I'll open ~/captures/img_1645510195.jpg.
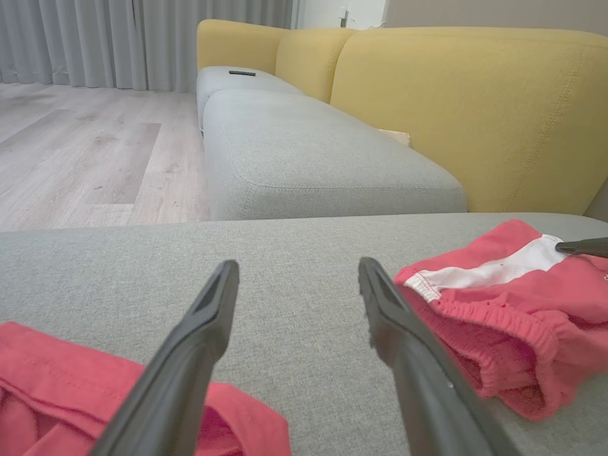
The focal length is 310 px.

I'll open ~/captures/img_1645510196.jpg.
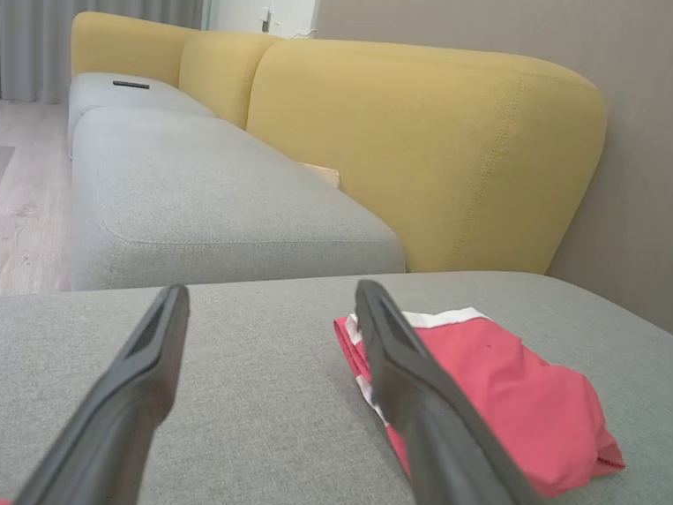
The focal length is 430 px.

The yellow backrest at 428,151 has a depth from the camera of 85 cm.
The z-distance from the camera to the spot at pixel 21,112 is 250 cm.
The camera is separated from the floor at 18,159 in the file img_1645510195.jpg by 130 cm.
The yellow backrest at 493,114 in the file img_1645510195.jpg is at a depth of 72 cm.
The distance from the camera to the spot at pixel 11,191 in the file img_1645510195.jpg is 106 cm.
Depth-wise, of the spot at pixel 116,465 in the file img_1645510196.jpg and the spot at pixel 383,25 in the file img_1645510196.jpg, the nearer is the spot at pixel 116,465 in the file img_1645510196.jpg.
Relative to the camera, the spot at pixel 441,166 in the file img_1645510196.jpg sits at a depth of 83 cm.
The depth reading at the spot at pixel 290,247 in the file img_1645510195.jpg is 32 cm.
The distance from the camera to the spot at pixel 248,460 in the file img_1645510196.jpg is 24 cm.
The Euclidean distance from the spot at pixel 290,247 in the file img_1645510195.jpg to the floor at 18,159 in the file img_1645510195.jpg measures 161 cm.
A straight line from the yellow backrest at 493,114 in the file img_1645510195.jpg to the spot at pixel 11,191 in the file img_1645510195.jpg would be 153 cm long.
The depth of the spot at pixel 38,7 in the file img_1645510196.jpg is 268 cm.
